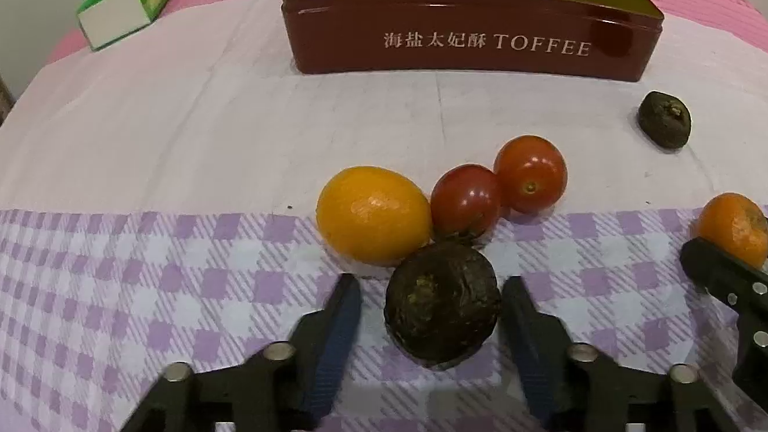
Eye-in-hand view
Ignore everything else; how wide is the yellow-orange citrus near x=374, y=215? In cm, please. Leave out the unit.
3.9
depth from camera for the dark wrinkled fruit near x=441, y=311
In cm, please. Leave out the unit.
9.8
